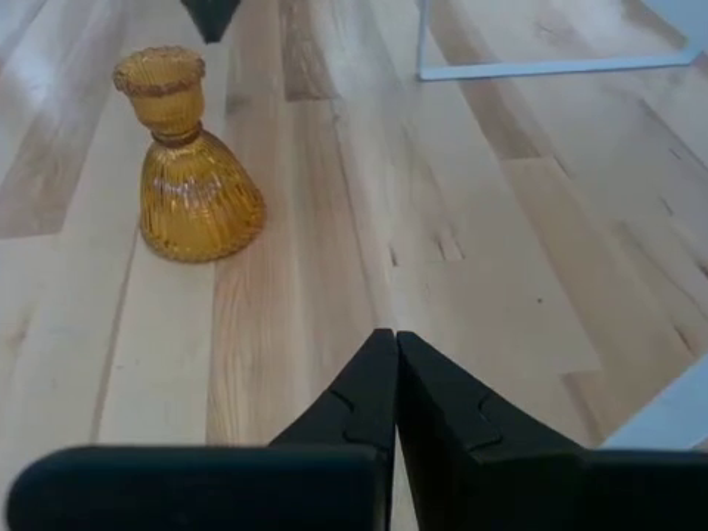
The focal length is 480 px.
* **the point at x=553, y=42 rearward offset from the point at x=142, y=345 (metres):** 0.190
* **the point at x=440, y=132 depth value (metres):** 0.325
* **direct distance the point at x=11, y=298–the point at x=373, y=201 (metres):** 0.194
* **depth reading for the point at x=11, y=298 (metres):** 0.235
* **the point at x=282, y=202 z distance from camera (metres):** 0.279
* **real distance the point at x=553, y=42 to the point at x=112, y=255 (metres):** 0.382
